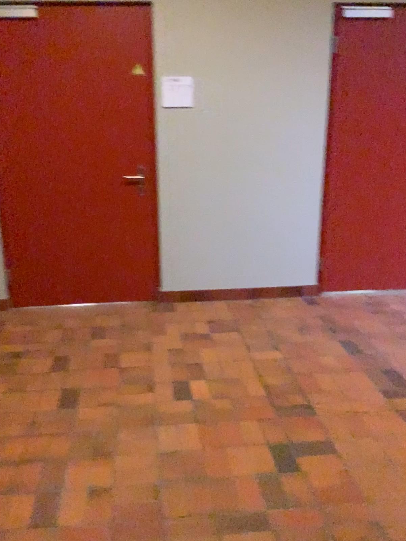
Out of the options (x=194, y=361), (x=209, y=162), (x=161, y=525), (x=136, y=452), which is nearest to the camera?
(x=161, y=525)

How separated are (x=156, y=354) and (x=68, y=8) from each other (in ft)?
7.79

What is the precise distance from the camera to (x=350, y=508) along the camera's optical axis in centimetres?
218

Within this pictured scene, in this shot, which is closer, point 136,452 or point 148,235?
point 136,452

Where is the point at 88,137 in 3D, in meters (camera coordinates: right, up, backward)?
(-0.83, 0.96, -3.83)

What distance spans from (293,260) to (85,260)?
1627mm

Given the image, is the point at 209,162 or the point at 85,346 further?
the point at 209,162

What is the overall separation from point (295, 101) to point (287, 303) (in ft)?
4.99

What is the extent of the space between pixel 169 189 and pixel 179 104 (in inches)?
24.7

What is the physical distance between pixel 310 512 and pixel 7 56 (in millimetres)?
3299

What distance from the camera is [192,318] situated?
395cm

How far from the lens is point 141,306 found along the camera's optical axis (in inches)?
164

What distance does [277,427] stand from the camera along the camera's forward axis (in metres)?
2.68

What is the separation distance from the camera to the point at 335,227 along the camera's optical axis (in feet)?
14.0

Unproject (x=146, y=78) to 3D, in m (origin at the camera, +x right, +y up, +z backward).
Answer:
(-0.40, 1.36, -3.74)

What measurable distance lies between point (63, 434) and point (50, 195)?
1.93 metres

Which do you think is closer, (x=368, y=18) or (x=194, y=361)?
(x=194, y=361)

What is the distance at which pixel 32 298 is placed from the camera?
4.16m

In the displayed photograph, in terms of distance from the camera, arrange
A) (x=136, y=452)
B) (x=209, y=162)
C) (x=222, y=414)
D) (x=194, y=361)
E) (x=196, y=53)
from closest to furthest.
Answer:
(x=136, y=452), (x=222, y=414), (x=194, y=361), (x=196, y=53), (x=209, y=162)

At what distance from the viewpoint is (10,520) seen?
2.10 meters

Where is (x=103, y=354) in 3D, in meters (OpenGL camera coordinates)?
(-0.63, -0.53, -3.42)

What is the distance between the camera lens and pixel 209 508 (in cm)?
217

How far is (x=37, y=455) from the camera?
8.10 feet
